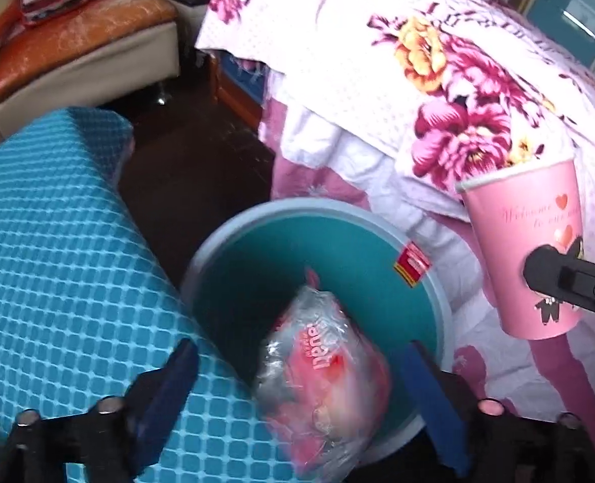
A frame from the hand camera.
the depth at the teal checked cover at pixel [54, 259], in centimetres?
17.3
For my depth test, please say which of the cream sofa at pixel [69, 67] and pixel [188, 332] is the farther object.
cream sofa at pixel [69, 67]
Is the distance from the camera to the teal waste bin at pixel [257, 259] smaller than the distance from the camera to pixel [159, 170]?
yes
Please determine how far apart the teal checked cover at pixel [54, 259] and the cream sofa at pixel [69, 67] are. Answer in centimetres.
83.1
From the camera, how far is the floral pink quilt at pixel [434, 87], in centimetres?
26.8
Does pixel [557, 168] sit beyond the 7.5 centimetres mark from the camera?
yes
